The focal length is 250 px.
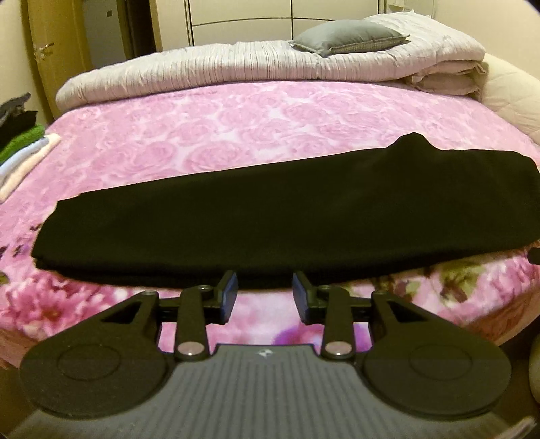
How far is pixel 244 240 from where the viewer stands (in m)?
0.261

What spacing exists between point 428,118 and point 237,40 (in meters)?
1.961

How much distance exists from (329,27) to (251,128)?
74.2 centimetres

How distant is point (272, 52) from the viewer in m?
0.777

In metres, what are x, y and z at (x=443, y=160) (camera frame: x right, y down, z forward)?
(0.288, -0.090, 0.328)

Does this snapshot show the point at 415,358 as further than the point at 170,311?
No

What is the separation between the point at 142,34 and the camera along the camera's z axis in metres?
2.317

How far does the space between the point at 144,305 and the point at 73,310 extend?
217 mm

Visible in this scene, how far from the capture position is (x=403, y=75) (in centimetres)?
75.4

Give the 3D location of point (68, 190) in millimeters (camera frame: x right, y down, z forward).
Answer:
(-379, -49, 373)

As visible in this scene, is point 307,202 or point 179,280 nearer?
point 179,280

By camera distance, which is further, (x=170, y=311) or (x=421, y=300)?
(x=421, y=300)

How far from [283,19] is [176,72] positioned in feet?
5.457

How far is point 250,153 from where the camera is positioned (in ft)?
1.395

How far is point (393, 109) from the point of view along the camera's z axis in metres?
0.594

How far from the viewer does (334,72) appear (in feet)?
2.490

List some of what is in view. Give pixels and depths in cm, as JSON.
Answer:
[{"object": "pale rolled quilt", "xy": [270, 64], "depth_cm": 75.4}, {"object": "black garment", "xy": [287, 220], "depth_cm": 28.1}, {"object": "bed", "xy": [236, 128], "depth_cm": 51.4}, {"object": "grey pillow", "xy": [348, 41], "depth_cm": 74.9}]

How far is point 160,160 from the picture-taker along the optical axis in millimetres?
432
